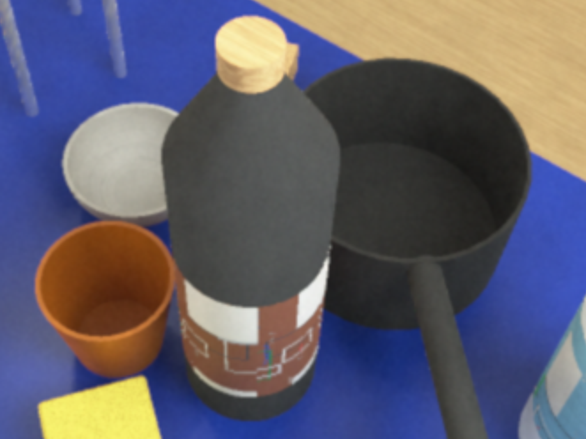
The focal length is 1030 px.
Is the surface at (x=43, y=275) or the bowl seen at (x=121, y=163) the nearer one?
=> The surface at (x=43, y=275).
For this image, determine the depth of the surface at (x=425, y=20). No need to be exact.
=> About 183 cm.
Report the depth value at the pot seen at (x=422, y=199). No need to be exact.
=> About 77 cm.
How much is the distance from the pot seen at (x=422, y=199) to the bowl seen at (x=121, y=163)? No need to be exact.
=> About 23 cm.
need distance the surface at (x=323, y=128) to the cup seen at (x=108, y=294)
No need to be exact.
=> About 28 cm.
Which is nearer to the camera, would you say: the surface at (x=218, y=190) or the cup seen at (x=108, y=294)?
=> The surface at (x=218, y=190).
